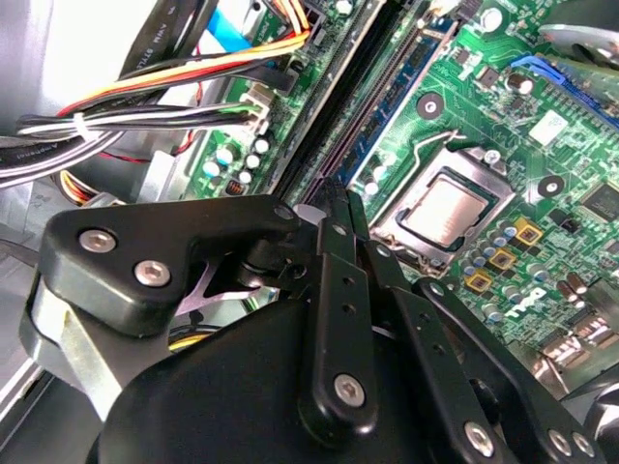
point-to-point distance the point at (324,250)–the ram located at (392,101) - 90 millimeters
nearest pick (the ram located at (392,101), the point at (582,350)) - the ram located at (392,101)
more remote of the point at (145,100) and the point at (14,57) - the point at (14,57)
estimated depth of the point at (119,115) - 124 millimeters
less depth (the point at (324,250) vs the point at (283,303)) - the point at (283,303)
Distance (the point at (283,303), the point at (464,28)) - 135 millimeters
viewer distance to the point at (464,28) - 152 millimeters
direct distance the point at (145,100)–the point at (582,350) - 272 millimeters
